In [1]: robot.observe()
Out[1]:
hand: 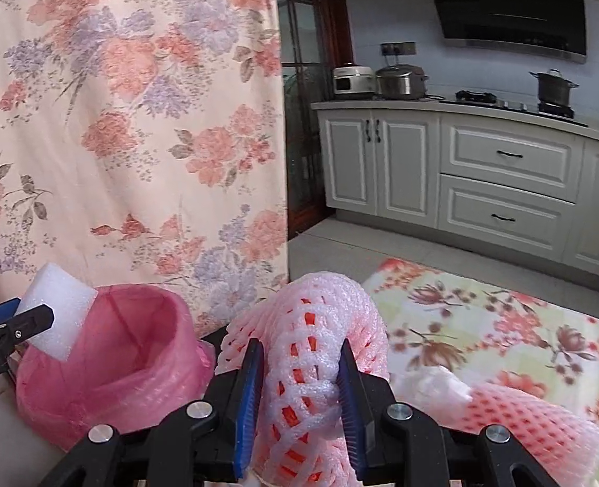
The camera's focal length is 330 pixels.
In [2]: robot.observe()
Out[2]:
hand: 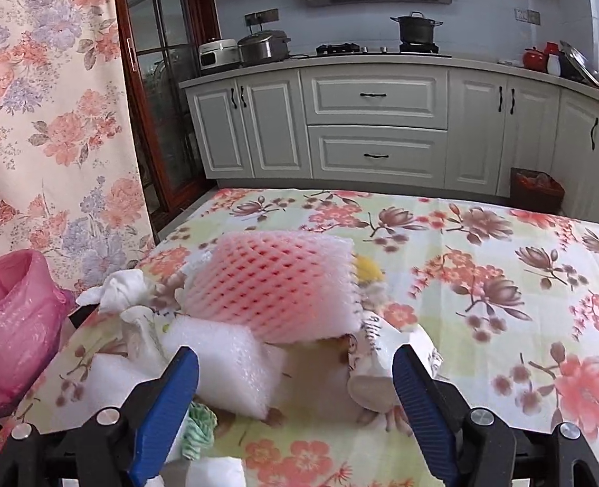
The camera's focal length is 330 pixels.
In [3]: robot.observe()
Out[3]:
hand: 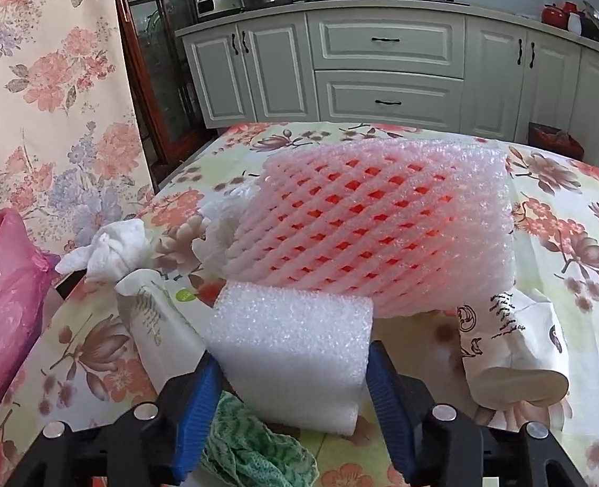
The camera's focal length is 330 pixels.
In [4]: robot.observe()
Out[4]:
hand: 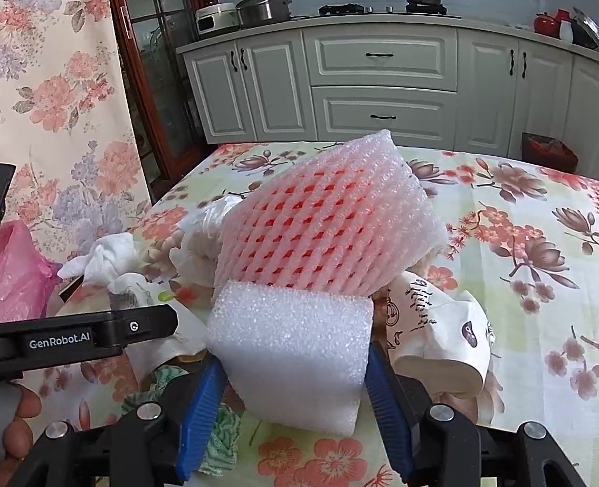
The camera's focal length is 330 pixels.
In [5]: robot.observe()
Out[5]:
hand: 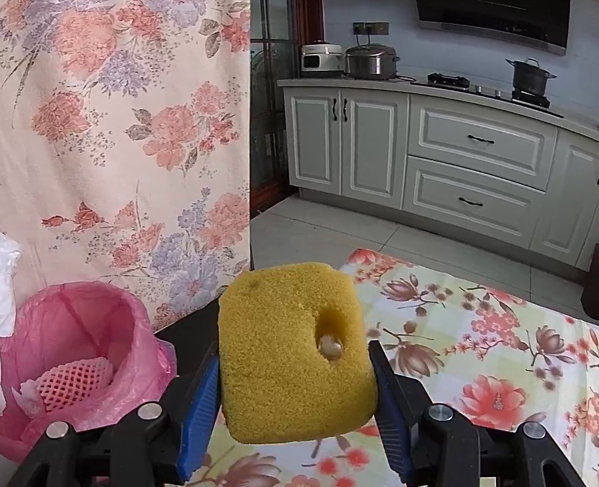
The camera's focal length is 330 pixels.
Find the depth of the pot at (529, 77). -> Around 118 centimetres.
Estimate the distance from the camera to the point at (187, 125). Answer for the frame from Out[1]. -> Around 53 centimetres.
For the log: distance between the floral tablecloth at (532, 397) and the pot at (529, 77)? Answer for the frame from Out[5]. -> Around 165 centimetres.
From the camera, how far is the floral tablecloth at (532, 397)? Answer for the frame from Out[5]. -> Around 25 centimetres.
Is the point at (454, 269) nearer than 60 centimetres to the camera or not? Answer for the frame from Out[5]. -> Nope.
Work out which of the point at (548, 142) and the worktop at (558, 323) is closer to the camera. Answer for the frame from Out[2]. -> The worktop at (558, 323).
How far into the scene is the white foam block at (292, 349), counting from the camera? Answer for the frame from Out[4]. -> Around 9 centimetres.
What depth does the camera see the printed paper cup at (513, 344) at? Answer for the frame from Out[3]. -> Around 12 centimetres.
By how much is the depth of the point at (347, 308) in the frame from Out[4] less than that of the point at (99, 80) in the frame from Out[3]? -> 40 centimetres.
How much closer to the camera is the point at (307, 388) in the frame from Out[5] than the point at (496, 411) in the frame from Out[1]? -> 6 centimetres.
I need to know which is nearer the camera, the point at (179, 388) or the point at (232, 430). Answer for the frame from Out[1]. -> The point at (232, 430).
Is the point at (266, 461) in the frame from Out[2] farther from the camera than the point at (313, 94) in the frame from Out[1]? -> Nope.
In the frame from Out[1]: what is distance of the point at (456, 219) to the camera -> Around 160 centimetres.
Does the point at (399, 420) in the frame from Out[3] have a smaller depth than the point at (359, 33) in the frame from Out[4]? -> Yep.
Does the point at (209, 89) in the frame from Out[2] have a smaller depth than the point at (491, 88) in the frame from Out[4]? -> Nope.
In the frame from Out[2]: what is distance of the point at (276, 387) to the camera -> Around 24 centimetres.
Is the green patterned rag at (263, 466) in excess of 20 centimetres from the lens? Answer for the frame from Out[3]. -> Nope.
